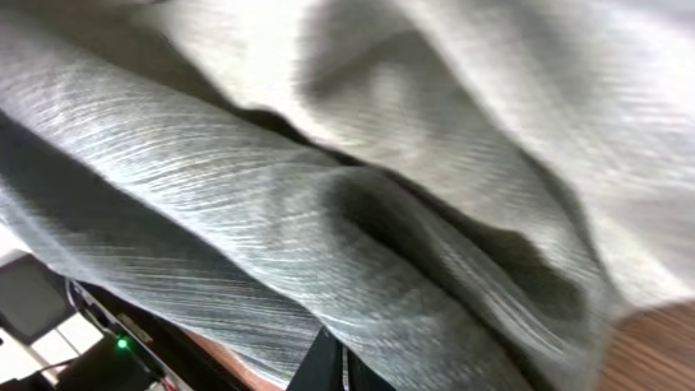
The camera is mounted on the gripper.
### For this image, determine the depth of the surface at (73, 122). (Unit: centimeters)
11.0 centimeters.

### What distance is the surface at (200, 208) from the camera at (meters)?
0.097 meters.

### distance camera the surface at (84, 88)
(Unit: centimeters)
11.0 centimeters.

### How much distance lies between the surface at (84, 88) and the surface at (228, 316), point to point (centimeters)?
7.2 centimeters.

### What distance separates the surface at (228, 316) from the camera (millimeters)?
114 millimeters.

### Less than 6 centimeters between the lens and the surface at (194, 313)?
No.

